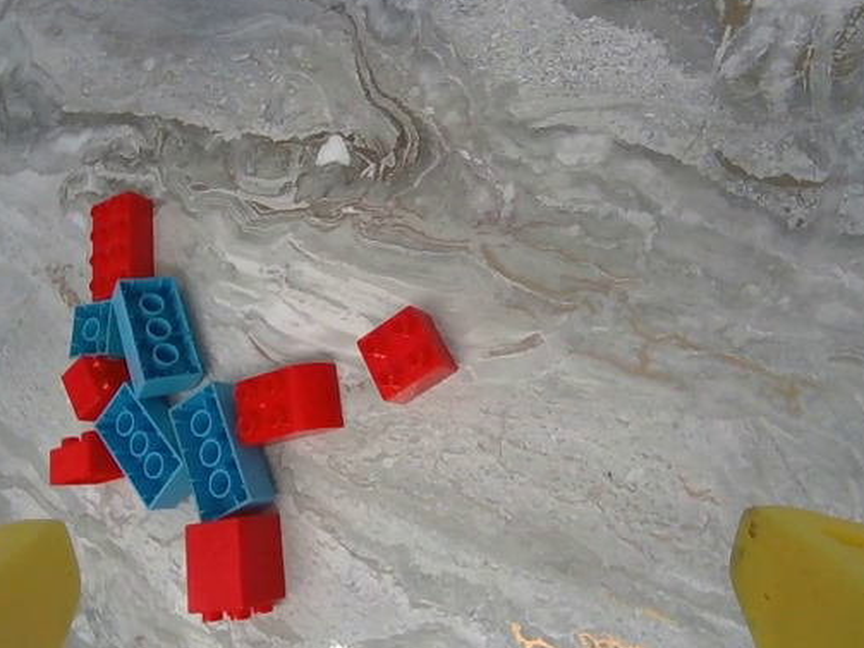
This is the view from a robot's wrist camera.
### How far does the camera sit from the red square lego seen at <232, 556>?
Depth: 11.6 inches.

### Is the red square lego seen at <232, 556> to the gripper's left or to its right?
It's left for the red square lego seen at <232, 556>.

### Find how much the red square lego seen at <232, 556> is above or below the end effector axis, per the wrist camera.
Moving 6.3 inches down aligns it.

